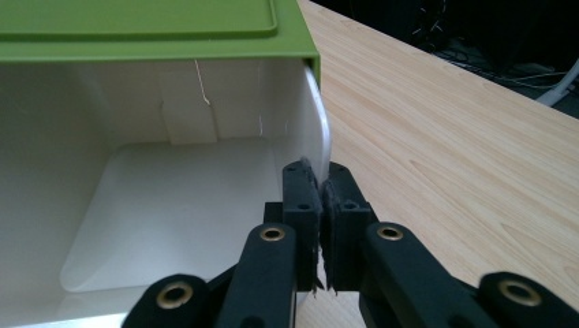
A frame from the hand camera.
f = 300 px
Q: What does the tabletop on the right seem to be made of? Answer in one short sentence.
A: It seems to be made of light wood or a wood-look laminate.
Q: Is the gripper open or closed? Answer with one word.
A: Closed
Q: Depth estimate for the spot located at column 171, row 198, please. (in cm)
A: approximately 21 cm
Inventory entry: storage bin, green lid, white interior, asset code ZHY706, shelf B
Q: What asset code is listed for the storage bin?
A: ZHY706
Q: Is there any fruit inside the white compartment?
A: No, there isn't.
